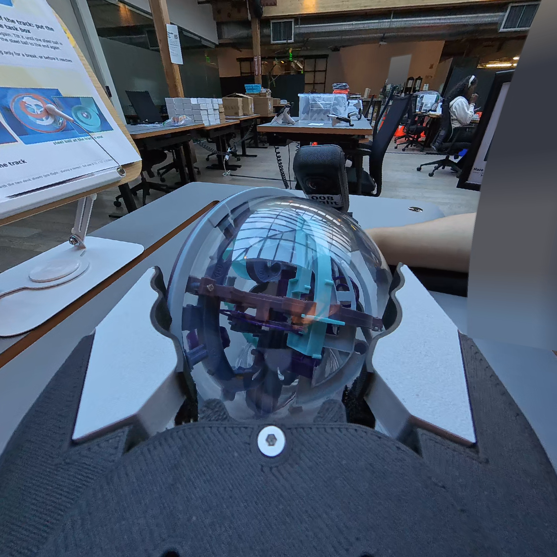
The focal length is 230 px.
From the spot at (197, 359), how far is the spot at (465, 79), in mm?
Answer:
The direct distance between the spot at (197, 359) and the spot at (465, 79) works out to 5194 millimeters.
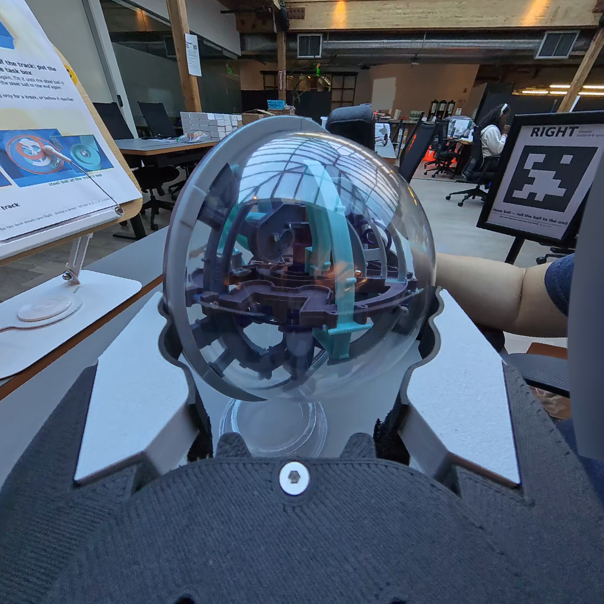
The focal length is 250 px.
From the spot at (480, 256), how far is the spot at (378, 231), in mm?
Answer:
The direct distance between the spot at (480, 256) and the spot at (378, 231) works out to 2871 millimeters.
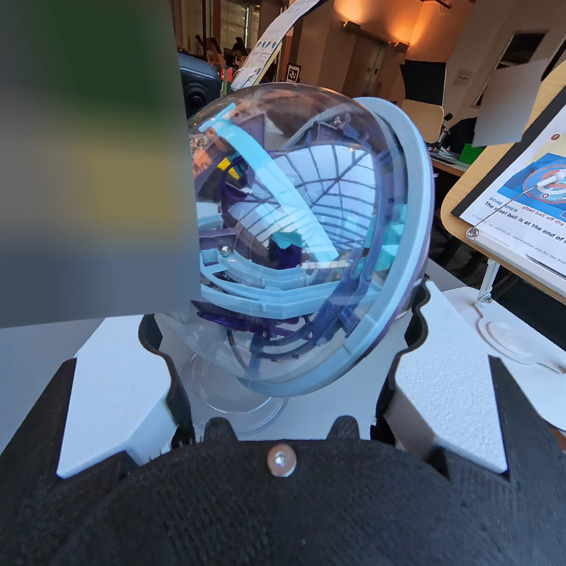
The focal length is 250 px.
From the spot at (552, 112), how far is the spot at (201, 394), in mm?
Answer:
The direct distance between the spot at (552, 112) and the spot at (201, 394) works out to 494 millimeters.
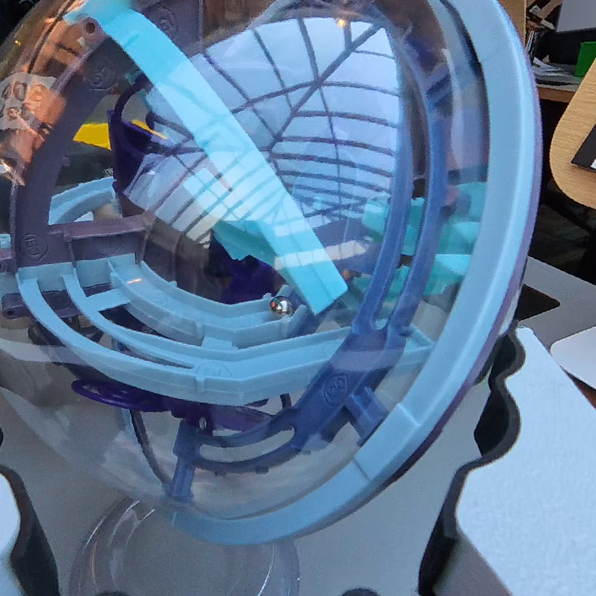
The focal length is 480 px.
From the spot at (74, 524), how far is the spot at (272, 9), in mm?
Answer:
The direct distance between the spot at (74, 524) and the spot at (272, 9) works out to 256 millimeters.
